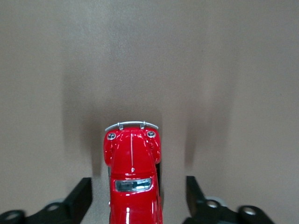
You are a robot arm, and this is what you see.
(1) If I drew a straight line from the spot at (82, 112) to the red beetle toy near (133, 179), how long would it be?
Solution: 2.7 inches
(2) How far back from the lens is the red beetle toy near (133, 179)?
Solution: 4.9 inches
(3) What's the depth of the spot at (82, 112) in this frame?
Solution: 5.9 inches
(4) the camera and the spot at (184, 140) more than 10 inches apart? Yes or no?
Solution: no
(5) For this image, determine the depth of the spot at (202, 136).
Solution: 6.3 inches
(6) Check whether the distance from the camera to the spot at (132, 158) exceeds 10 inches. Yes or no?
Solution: no
